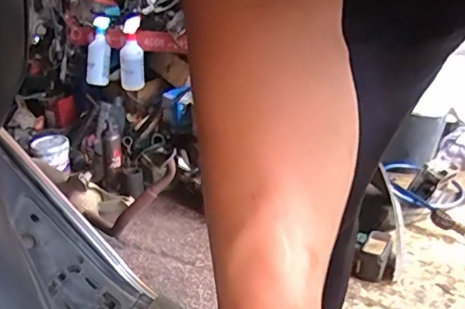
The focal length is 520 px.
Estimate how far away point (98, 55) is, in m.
1.697
